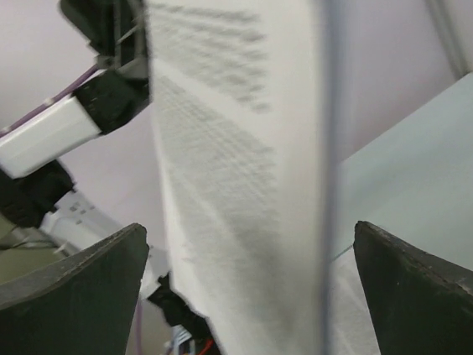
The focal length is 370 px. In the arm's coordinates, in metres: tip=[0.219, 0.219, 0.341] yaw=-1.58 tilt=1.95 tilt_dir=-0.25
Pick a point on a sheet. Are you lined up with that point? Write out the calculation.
Sheet: at (241, 122)
Spot straight below the gripper: (249, 232)
Gap right in the picture ≈ 0.022 m (as if seen from straight overhead; perspective puts the point's pixel left of the landing spot)
Gap up in the picture ≈ -0.002 m
Picture right, in the arm's axes = (cos(yaw), sin(yaw)) = (cos(-1.58), sin(-1.58)) = (-0.009, -1.000)
Picture up, in the arm's axes = (-sin(yaw), cos(yaw)) = (1.000, -0.009)
Move = gap right * picture right + gap up * picture up = 0.022 * (-0.009, -1.000) + (-0.002) * (1.000, -0.009) = (-0.002, -0.022) m
Target = tip + move = (0.219, 0.219) + (-0.002, -0.022) = (0.217, 0.197) m
Distance to move = sqrt((-0.002)^2 + (-0.022)^2) = 0.022 m
Lined up (within 0.02 m)? 0.022 >= 0.02, so no
